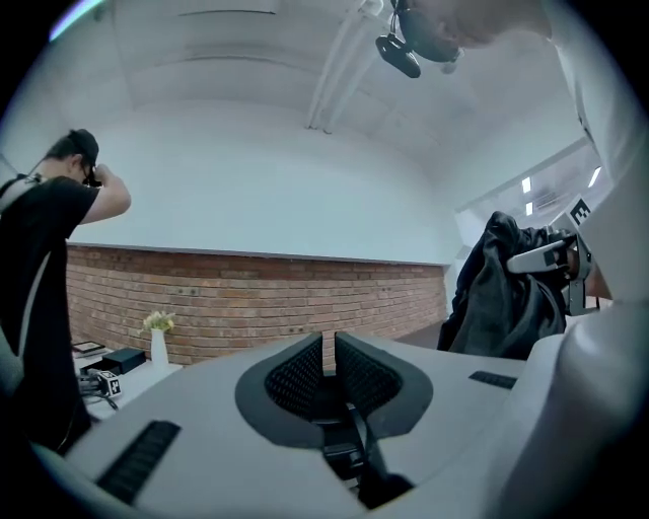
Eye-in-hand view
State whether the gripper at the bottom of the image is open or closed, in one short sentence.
The gripper is open, with a gap between its jaws.
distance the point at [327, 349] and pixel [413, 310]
around 0.902 m
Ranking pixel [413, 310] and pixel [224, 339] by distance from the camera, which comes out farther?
pixel [413, 310]
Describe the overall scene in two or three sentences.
A fisheye view shows a bright room with white upper walls and a band of brick along the lower part of the back wall. A person in a black cap and dark T-shirt stands on the left with a hand raised to their face, near a white surface holding a vase of pale flowers. On the right, dark fabric is draped beside a white device, and a gripper with two dark, textured jaws is at the bottom center.
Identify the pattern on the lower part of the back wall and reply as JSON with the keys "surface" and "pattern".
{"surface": "lower back wall", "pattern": "rows of reddish-brown bricks"}
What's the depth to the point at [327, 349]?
around 0.943 m
